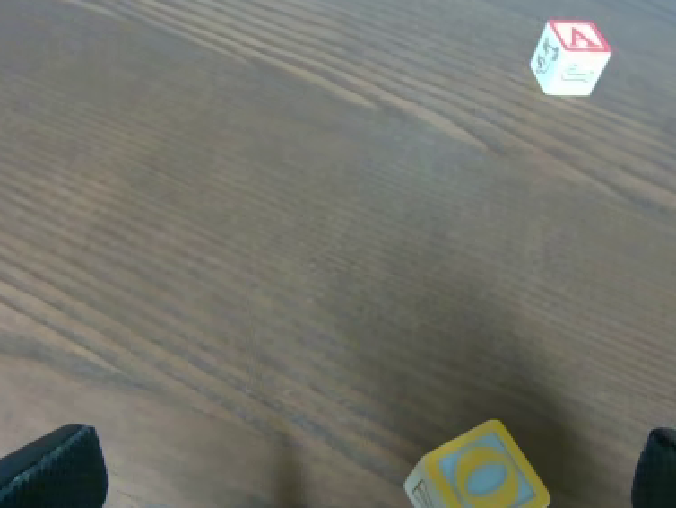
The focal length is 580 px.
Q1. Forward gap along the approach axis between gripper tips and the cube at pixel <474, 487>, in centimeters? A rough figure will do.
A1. Approx. 5 cm.

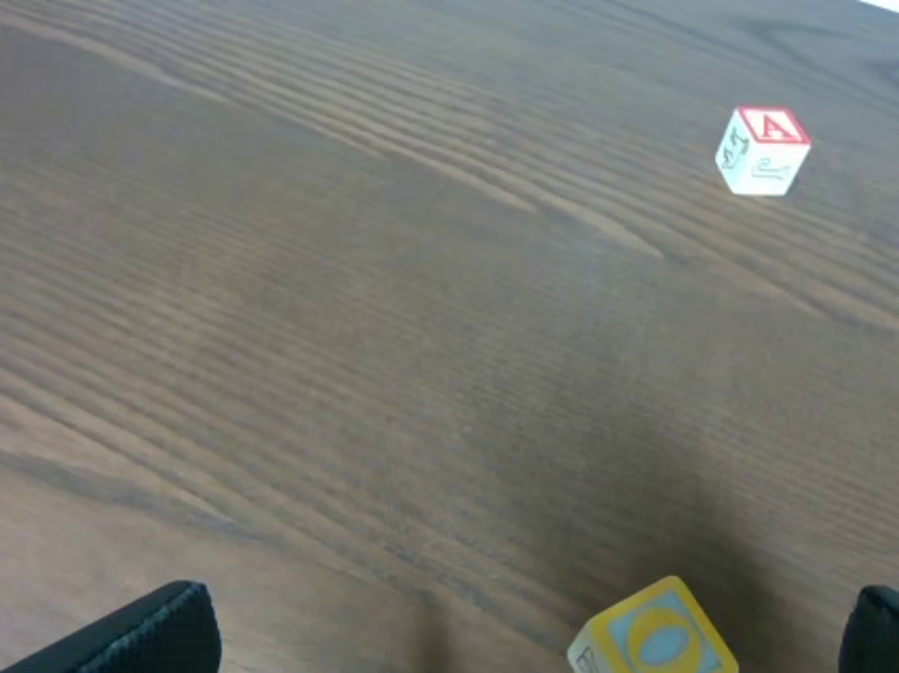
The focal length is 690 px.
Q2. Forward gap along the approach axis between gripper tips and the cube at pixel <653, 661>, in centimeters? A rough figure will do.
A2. Approx. 5 cm.

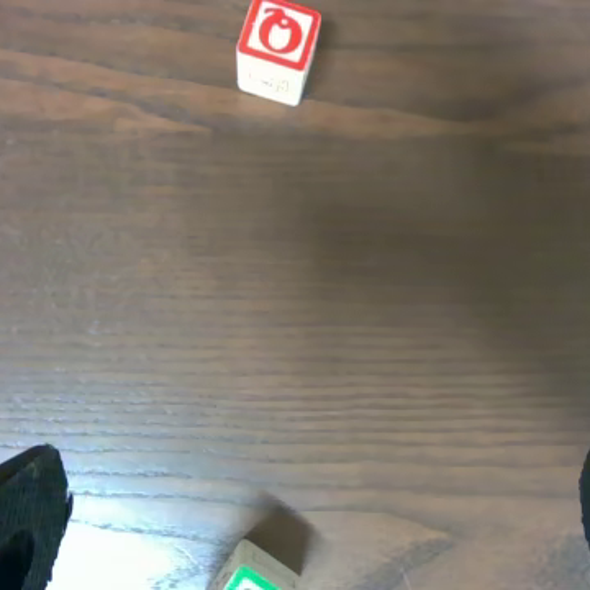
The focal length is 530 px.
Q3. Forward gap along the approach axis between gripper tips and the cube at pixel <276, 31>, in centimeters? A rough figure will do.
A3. Approx. 17 cm.

